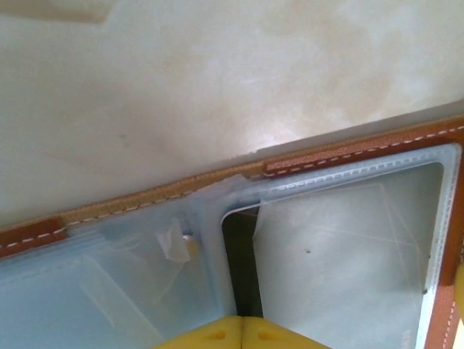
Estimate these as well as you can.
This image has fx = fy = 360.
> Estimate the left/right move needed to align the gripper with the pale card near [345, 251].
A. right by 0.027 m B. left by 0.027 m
A.
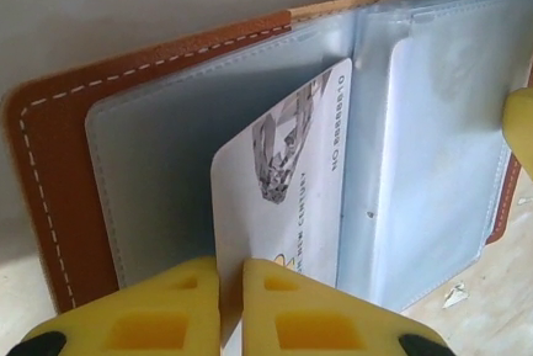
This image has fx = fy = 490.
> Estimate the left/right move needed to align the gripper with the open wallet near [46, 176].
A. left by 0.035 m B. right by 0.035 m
A.
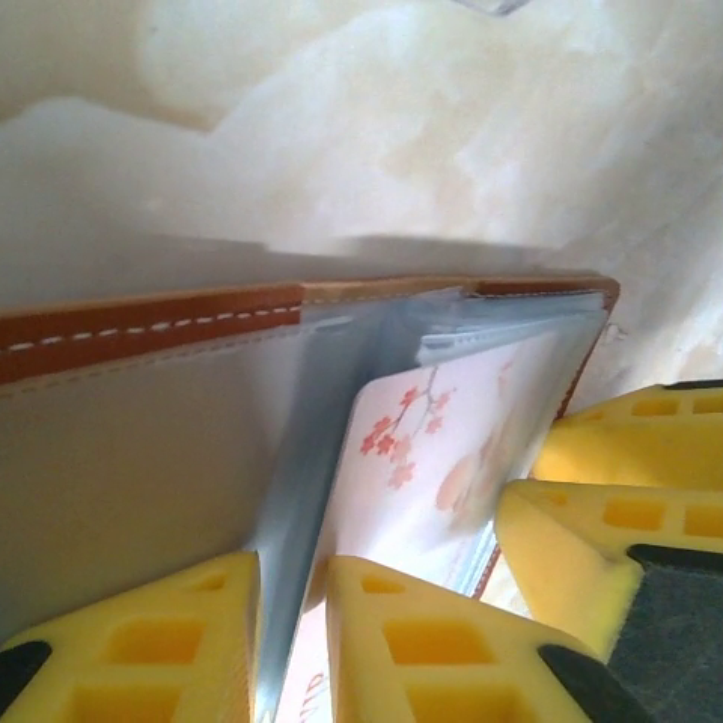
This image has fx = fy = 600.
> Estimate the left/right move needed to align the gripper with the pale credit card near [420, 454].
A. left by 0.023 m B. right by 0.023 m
B.
